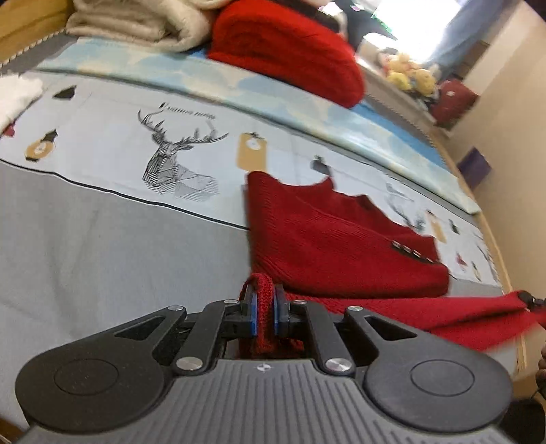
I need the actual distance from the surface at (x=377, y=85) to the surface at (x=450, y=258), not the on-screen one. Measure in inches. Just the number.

40.8

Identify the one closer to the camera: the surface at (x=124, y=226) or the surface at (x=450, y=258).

surface at (x=124, y=226)

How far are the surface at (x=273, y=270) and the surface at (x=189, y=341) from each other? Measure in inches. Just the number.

9.6

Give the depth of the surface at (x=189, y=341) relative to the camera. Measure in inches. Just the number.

2.8

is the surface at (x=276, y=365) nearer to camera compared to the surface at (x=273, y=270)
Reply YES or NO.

YES.

